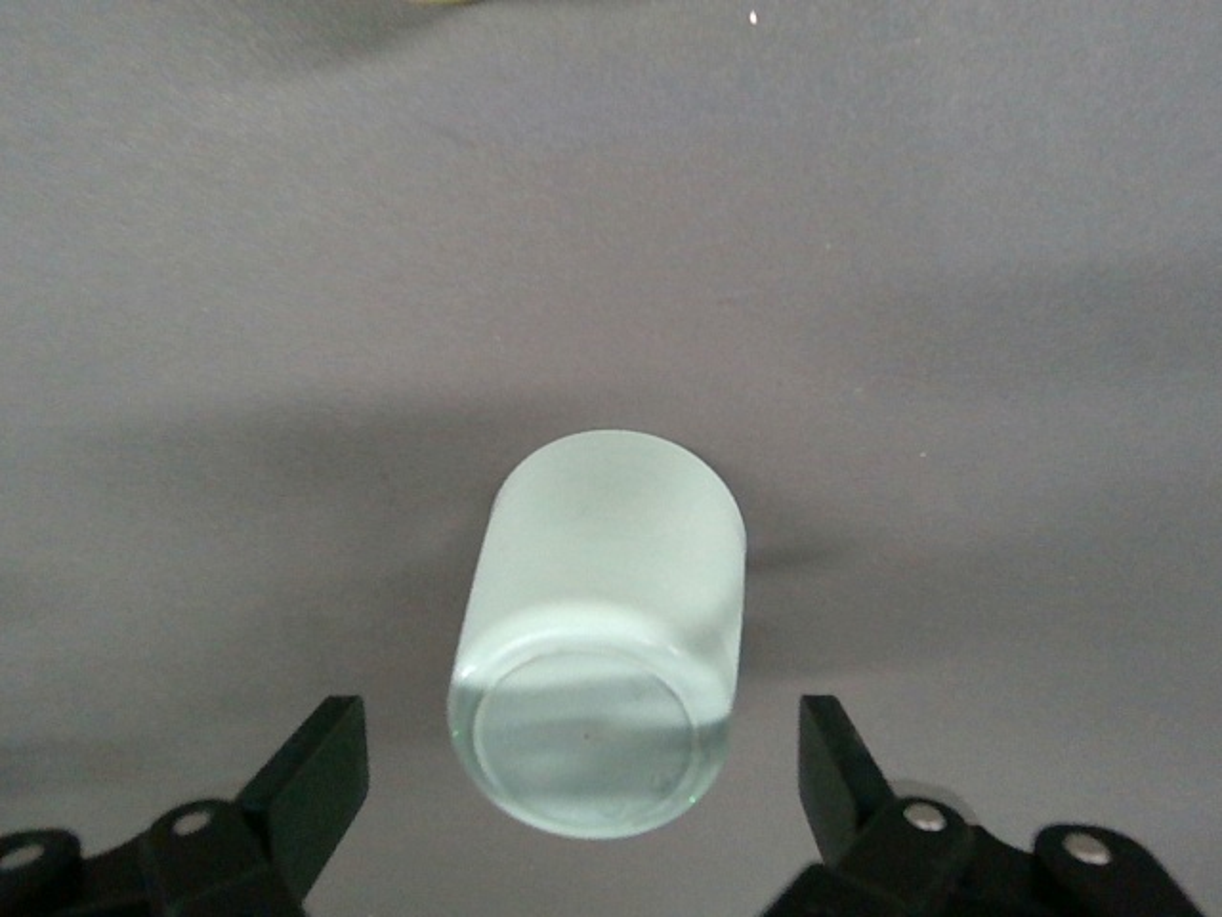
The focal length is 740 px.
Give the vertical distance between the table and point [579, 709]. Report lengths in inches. 3.4 in
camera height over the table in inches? 7.9 in
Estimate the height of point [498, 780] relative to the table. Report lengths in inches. 3.4 in
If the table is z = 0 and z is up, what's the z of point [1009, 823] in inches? 0.0 in
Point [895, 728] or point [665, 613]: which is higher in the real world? Point [665, 613]
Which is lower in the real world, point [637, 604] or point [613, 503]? Point [613, 503]
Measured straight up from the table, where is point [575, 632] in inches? 3.3 in
